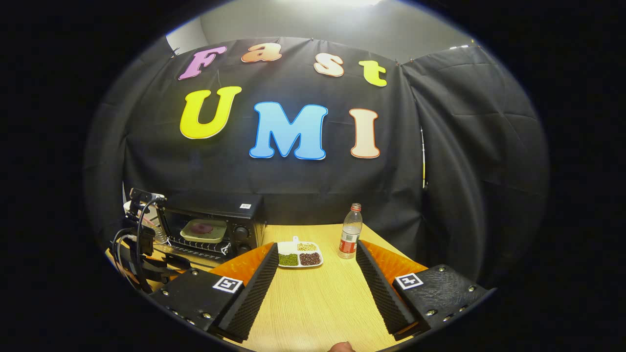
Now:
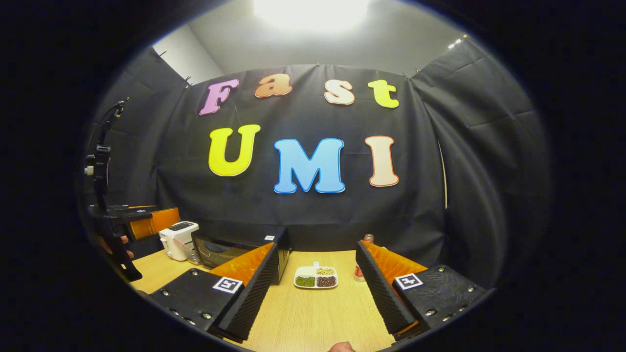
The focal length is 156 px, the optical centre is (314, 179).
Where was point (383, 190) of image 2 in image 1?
[363, 162]
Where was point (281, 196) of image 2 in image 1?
[257, 161]
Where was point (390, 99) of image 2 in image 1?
[379, 79]
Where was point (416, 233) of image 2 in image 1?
[394, 210]
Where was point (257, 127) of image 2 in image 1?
[238, 89]
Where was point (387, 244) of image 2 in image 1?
[365, 219]
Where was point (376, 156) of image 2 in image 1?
[359, 128]
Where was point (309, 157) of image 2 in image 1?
[290, 121]
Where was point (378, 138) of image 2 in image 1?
[363, 111]
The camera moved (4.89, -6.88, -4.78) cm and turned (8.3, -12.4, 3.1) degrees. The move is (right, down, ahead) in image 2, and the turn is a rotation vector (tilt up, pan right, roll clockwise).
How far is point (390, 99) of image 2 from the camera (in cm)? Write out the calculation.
Same point in image 1: (379, 79)
Lens distortion: too large to triangulate
Depth by eye ≈ 74.0 cm
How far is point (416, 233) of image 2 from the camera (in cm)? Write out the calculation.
Same point in image 1: (394, 210)
Lens distortion: too large to triangulate
Depth by eye ≈ 66.9 cm
